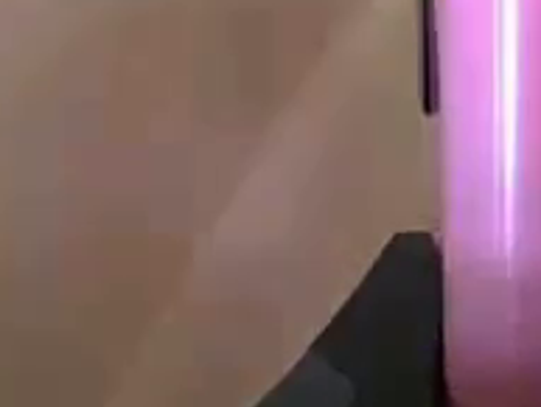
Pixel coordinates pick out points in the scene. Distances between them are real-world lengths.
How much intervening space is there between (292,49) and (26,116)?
0.139ft

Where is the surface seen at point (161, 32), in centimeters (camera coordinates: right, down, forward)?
(-1.5, -2.5, 13.2)

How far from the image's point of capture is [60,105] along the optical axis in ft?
0.409

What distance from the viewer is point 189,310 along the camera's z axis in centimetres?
13.3

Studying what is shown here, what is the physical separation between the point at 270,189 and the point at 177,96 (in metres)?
0.020

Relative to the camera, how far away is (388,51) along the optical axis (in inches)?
5.97

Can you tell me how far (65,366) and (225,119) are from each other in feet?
0.134

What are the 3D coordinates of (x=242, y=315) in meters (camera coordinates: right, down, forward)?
(-0.004, 0.016, 0.137)

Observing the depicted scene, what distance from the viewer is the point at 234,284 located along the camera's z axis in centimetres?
13.6

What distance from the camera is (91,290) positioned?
0.126m

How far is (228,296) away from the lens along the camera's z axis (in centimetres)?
13.6

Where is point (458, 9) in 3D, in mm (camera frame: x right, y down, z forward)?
(14, -15, 67)

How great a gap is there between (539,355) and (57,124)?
0.252 feet

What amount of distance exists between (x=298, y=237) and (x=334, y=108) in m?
0.022

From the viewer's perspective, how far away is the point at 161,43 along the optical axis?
0.132 metres

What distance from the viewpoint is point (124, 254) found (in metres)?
0.129

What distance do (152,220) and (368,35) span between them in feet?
0.159

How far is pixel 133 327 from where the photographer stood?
0.423ft
